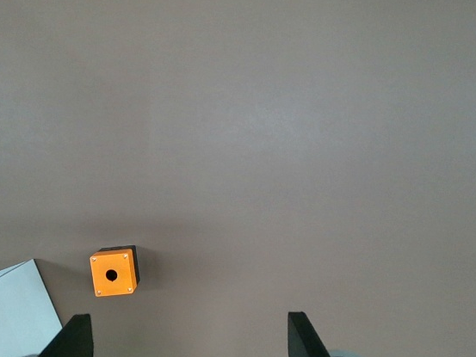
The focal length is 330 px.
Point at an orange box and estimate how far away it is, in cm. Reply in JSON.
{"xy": [115, 271], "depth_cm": 61.4}
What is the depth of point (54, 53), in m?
0.628
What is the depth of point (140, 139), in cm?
64.4
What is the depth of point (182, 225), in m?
0.662
